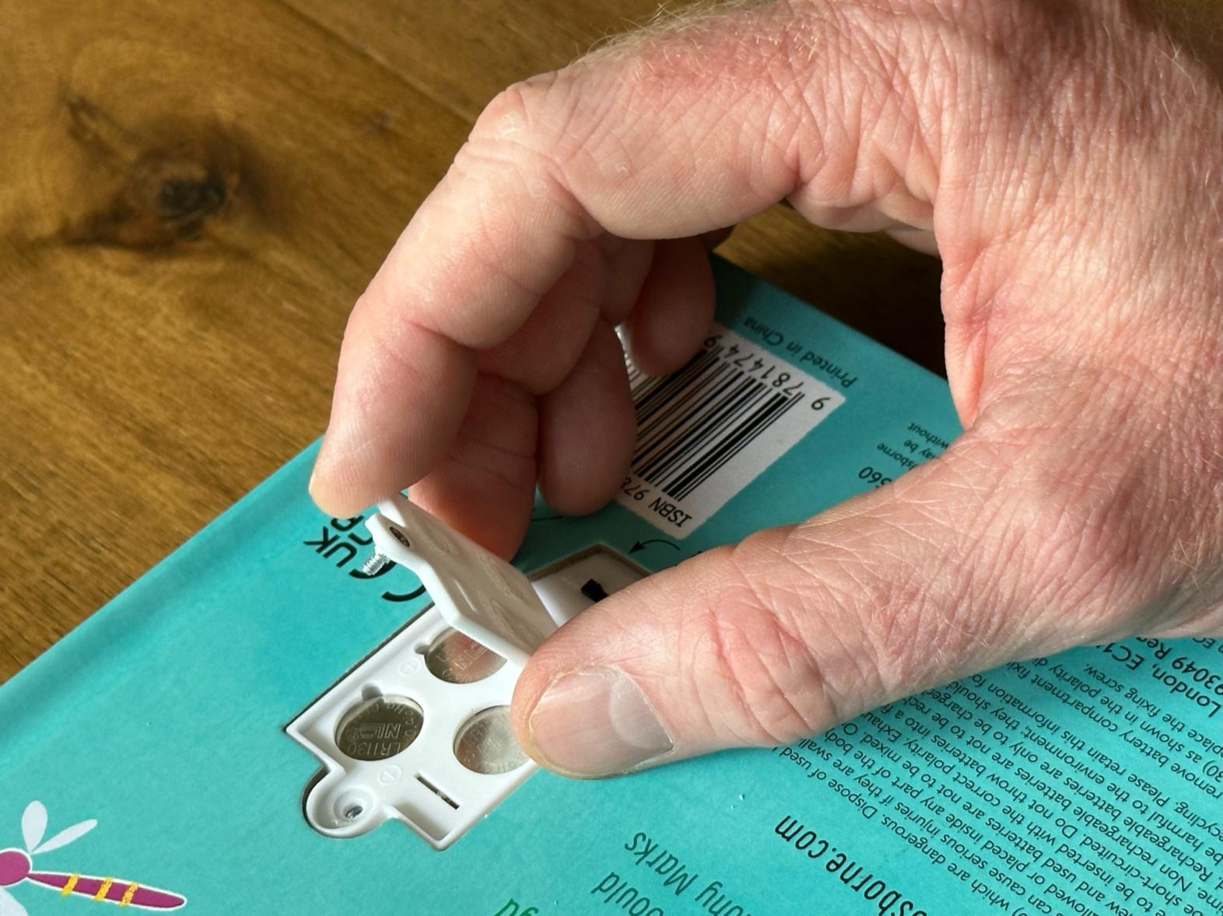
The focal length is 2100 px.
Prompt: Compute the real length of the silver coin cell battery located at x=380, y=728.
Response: 0.4 in.

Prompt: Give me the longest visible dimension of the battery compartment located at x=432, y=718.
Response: 1.9 in.

